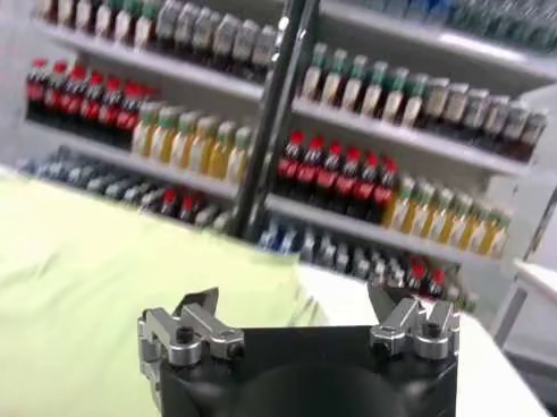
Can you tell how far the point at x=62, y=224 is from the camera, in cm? 42.0 centimetres
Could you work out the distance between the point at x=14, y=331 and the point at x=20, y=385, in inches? 2.1 inches
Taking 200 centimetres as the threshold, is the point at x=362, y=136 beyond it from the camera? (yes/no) no
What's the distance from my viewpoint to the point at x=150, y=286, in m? 0.362 metres
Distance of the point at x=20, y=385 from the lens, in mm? 238 millimetres
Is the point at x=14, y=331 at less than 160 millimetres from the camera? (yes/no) no
